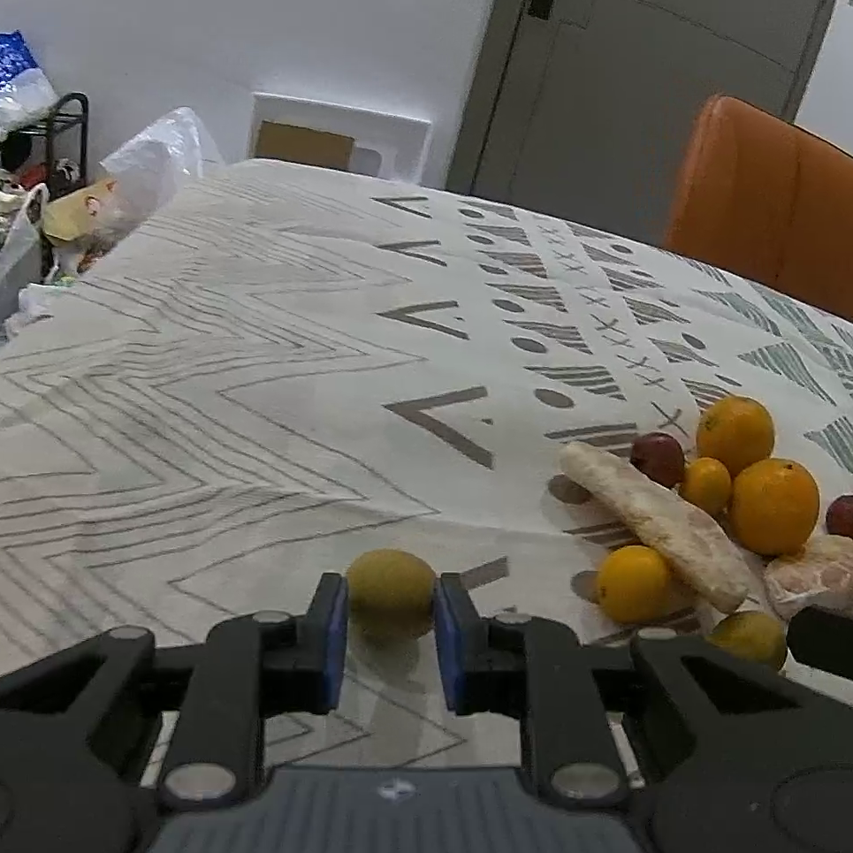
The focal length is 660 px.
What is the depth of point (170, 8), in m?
1.35
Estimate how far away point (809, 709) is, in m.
0.06
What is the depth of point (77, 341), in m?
0.25
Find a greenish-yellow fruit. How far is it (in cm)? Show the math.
Position in the image: (388, 582)
Edge pixels: (387, 549), (397, 639)
Size in the image = √((397 - 387)² + (639 - 549)²) = 91 px
Physical size ≈ 2.3 cm
Depth = focal length × physical size / size in the image = 660 × 2.3 / 91 = 16.7 cm
